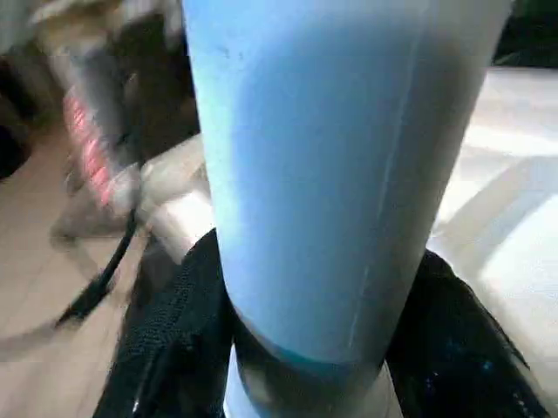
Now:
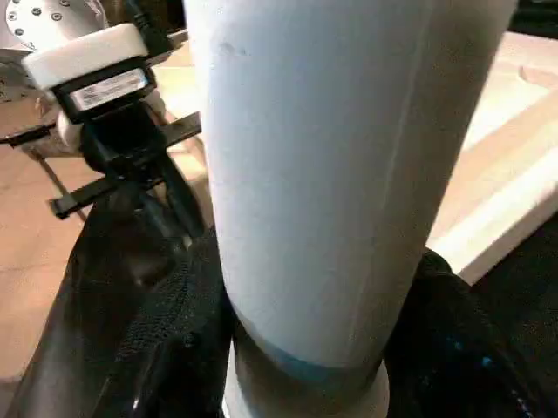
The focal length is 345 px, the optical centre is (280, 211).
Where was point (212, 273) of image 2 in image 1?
on the gripper
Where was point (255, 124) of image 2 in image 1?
moved
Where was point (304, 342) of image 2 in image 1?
moved
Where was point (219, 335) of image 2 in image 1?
on the gripper
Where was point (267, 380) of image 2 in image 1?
on the gripper
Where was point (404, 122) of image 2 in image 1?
on the gripper
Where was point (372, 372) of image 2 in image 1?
on the gripper
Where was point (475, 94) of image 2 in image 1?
on the gripper
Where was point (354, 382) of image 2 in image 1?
on the gripper
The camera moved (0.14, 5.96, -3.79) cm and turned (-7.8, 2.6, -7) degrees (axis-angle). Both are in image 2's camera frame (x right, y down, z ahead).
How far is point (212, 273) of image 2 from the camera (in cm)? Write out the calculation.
Match in image 1: it moves with the camera, so can't triangulate
Depth ≈ 7.6 cm
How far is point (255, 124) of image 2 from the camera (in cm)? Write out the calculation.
Match in image 1: it moved, so can't triangulate
Depth ≈ 4.9 cm
